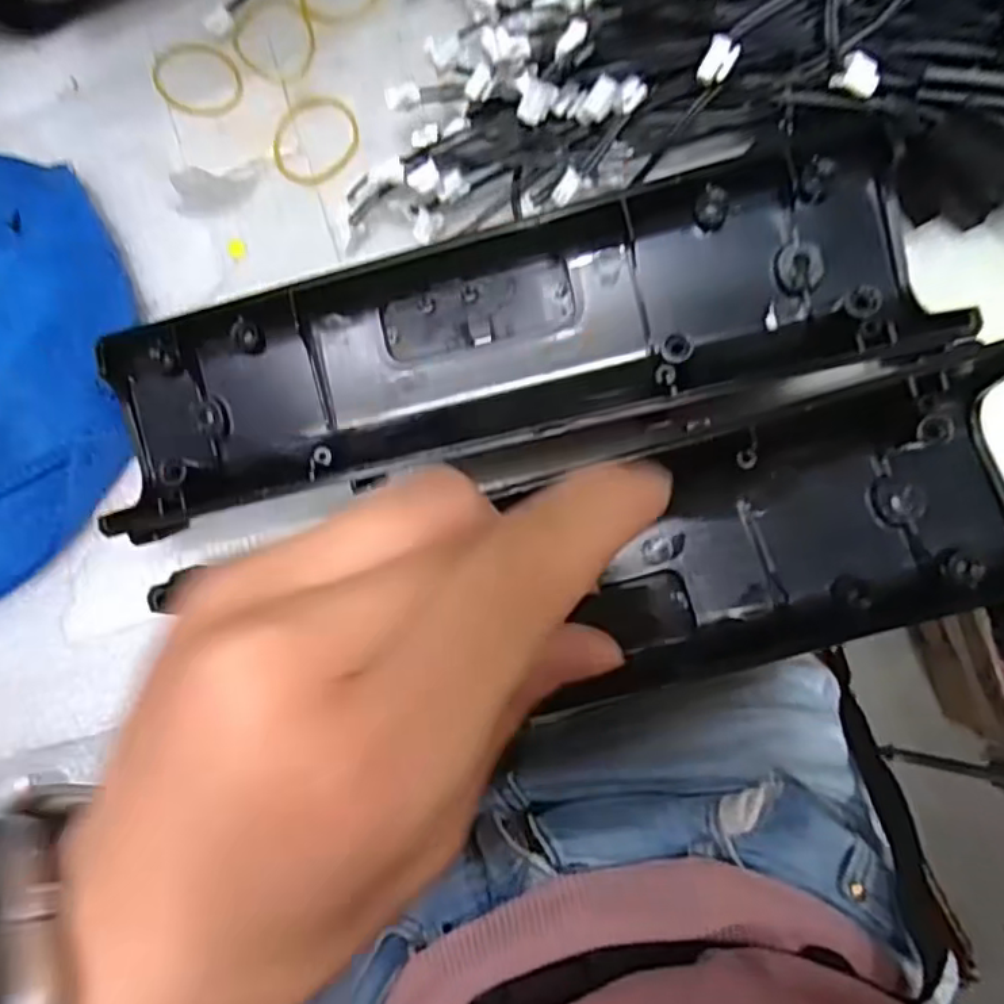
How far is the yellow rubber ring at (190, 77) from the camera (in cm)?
27.5
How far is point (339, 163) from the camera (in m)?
0.265
